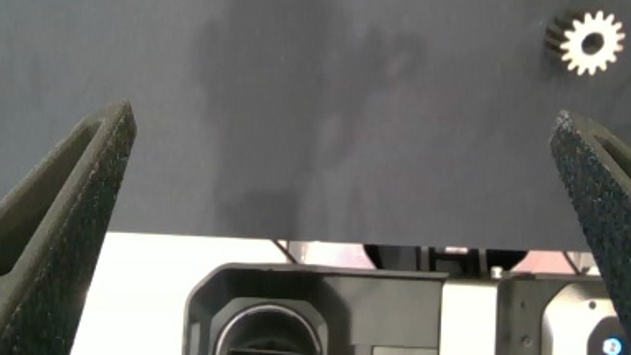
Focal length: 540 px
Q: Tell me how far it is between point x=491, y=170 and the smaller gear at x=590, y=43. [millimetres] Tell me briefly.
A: Going straight from point x=491, y=170 to the smaller gear at x=590, y=43 covers 113 mm.
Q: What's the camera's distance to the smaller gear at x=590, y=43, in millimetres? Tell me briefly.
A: The estimated depth of the smaller gear at x=590, y=43 from the camera is 359 mm.
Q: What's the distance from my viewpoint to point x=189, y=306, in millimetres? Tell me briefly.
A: The depth of point x=189, y=306 is 481 mm.
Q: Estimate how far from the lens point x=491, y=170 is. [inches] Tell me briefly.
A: The distance from the camera to point x=491, y=170 is 16.3 in.
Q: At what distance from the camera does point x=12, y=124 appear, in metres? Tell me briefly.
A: The camera sees point x=12, y=124 at a depth of 0.377 m.
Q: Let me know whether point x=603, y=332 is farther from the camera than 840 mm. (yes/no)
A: No
